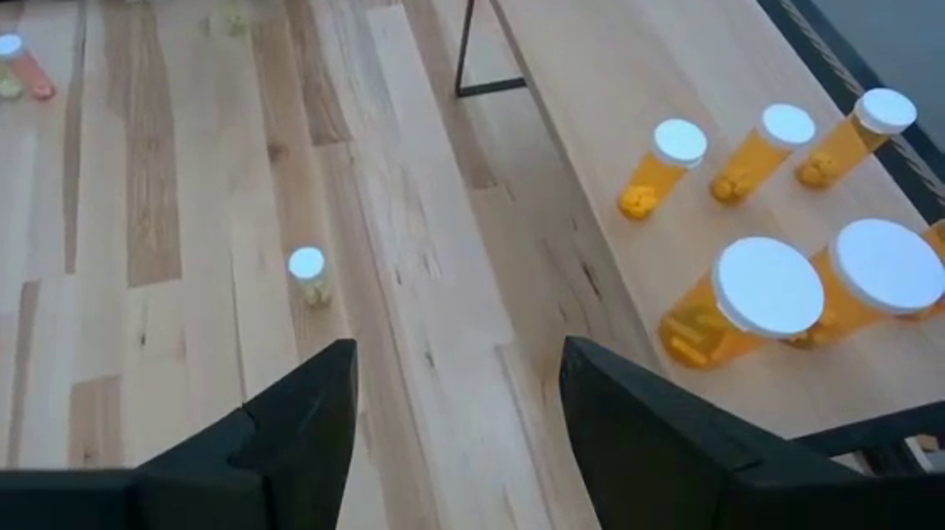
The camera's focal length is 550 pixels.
Do you agree or disagree: the gripper isn't to the left of the small orange medicine bottle at 784,131 in the wrist camera image.

Disagree

Would shifting the gripper to the right, as the camera sees it, shrink its sideways misalignment with the white cap at 886,263?

Yes

If this photo were printed mirror-reversed across a two-page spread, which page would the small orange medicine bottle at 784,131 be on, left or right?

Left

